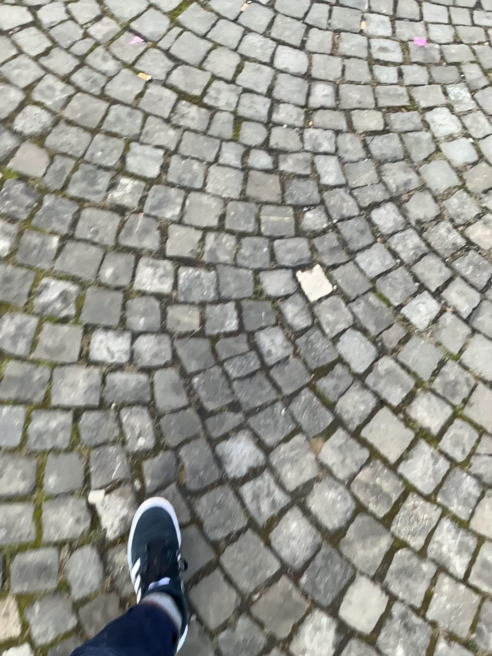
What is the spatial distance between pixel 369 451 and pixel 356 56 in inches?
45.7

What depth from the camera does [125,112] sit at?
1.46 m

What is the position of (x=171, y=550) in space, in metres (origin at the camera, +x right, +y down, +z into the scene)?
(-0.14, 0.44, 1.04)

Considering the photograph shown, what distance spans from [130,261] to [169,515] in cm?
59

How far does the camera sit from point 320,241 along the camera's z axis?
1.42m

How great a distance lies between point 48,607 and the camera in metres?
1.06

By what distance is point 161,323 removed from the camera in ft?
4.18

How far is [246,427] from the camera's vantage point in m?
1.23

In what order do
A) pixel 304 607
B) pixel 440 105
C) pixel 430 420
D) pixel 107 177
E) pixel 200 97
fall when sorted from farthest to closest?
pixel 440 105 → pixel 200 97 → pixel 107 177 → pixel 430 420 → pixel 304 607

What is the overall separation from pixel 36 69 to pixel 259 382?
1.03 metres

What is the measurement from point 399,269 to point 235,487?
699 mm

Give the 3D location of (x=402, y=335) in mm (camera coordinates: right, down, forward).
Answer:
(393, 35, 1358)

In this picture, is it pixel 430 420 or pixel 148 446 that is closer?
pixel 148 446

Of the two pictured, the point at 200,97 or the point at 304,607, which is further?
the point at 200,97

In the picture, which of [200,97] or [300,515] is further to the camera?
[200,97]

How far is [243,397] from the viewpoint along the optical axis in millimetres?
1252

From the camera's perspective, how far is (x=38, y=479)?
1.13 metres

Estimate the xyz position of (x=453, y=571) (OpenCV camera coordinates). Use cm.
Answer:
(46, 55, 120)

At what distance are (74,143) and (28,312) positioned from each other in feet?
1.55

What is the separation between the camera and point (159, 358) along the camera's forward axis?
1248 millimetres

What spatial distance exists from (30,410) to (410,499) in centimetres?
86

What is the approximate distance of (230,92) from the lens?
153 cm

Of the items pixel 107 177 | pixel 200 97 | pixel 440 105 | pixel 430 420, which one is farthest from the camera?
pixel 440 105
